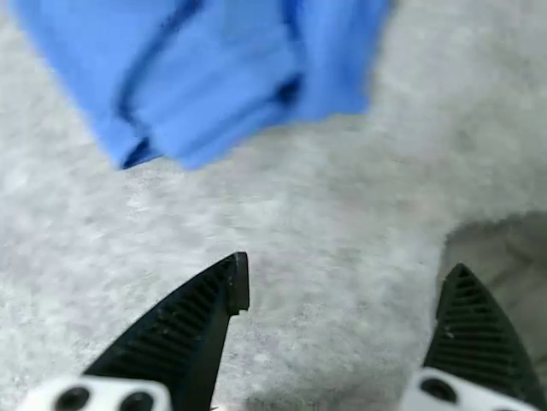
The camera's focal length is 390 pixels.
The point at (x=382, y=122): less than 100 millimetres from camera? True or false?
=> False
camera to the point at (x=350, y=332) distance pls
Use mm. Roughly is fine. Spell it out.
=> One hundred eighty-six millimetres
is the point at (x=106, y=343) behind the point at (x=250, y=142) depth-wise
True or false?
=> True
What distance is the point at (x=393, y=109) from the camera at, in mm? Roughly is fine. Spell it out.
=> One hundred fifty millimetres
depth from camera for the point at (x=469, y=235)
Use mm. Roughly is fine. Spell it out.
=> One hundred seventy millimetres
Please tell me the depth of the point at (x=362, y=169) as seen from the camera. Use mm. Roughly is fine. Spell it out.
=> One hundred fifty-eight millimetres
